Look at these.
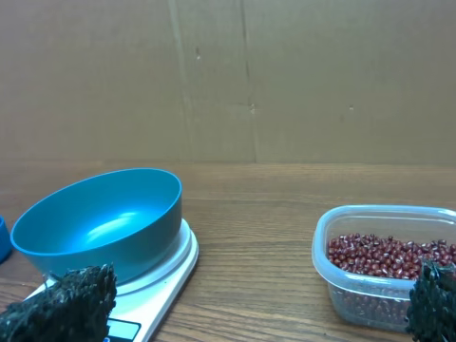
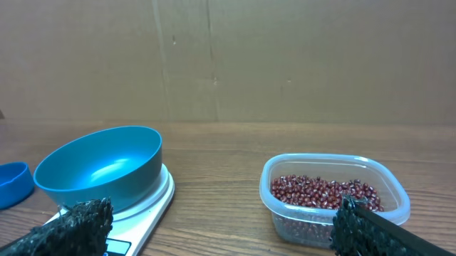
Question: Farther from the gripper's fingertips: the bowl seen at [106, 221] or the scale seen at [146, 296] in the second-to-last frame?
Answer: bowl

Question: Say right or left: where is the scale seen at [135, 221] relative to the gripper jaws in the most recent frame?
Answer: left

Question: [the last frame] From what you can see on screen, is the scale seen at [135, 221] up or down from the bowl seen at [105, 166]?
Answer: down

